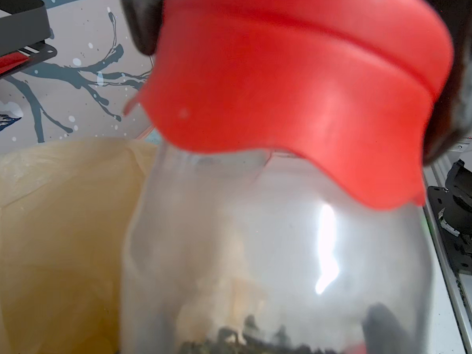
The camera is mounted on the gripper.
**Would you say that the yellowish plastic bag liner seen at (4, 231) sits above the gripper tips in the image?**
yes

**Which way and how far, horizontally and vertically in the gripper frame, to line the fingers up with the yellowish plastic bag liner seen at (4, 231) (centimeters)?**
22.3 centimeters to the left, 6.2 centimeters down

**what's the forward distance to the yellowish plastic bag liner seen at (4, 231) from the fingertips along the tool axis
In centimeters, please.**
12.3 centimeters

